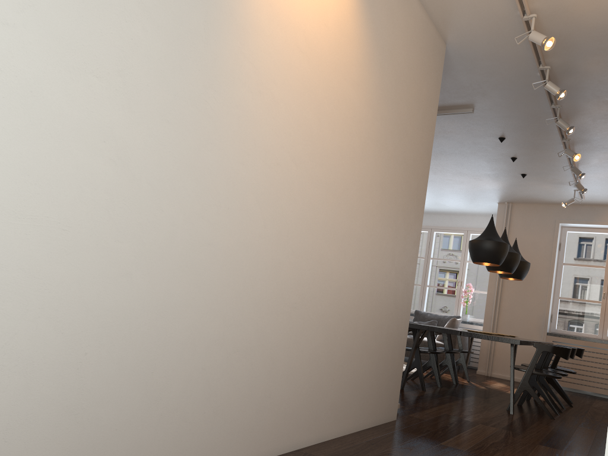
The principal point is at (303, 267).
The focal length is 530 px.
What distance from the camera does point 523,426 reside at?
426cm

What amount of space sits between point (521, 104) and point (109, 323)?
4.37 metres

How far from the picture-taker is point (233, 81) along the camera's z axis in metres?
1.99

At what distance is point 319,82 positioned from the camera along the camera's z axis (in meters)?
2.50

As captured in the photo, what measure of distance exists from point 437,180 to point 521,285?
7.09ft

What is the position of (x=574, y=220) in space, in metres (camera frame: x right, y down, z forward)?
(4.08, -0.71, 7.92)

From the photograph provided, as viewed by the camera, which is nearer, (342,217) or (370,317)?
(342,217)

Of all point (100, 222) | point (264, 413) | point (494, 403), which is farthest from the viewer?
point (494, 403)

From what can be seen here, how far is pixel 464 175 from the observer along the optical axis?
7.29m

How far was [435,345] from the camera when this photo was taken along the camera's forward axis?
611cm

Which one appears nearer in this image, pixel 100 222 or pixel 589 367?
pixel 100 222

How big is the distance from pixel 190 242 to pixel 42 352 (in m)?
0.63

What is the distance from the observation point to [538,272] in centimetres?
810

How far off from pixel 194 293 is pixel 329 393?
1.24 metres

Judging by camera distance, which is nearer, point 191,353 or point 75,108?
point 75,108

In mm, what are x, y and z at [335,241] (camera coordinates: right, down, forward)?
(168, -135, 2775)

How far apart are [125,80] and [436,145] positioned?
5.14m

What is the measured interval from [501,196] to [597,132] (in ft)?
9.91

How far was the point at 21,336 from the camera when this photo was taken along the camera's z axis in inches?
54.6

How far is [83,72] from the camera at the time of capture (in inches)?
57.9

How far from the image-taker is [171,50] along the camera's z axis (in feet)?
5.67

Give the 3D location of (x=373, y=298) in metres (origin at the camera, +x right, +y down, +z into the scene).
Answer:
(0.43, 0.19, 3.24)

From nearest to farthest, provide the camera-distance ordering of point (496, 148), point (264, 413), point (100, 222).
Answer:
1. point (100, 222)
2. point (264, 413)
3. point (496, 148)
